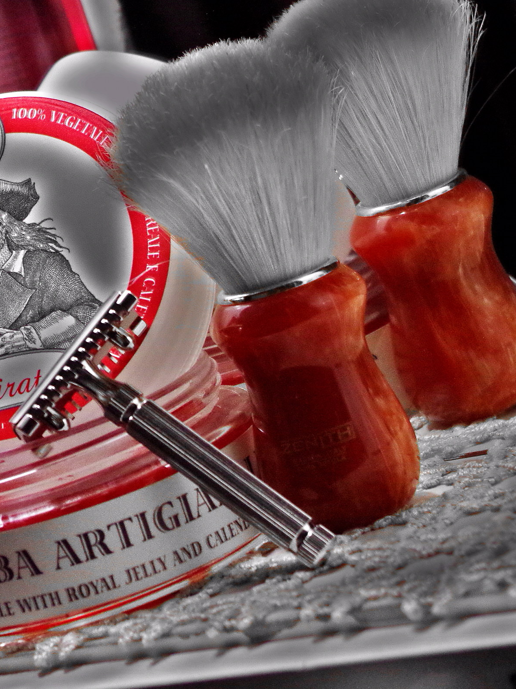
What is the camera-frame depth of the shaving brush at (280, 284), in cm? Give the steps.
Edge pixels: (215, 43), (333, 531)
Physical span parallel to the image plane ≈ 11.2 cm
Apparent span = sqrt((333 - 215)^2 + (531 - 43)^2) = 502 px
Focal length ≈ 2360 px
Distance from the camera = focal length * physical span / apparent span = 2360 * 11.2 / 502 = 52.7 cm
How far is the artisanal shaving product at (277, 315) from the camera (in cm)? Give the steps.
Edge pixels: (215, 43), (329, 529)
Physical span parallel to the image plane ≈ 11.1 cm
Apparent span = sqrt((329 - 215)^2 + (529 - 43)^2) = 499 px
Distance from the camera = focal length * physical span / apparent span = 2360 * 11.1 / 499 = 52.5 cm
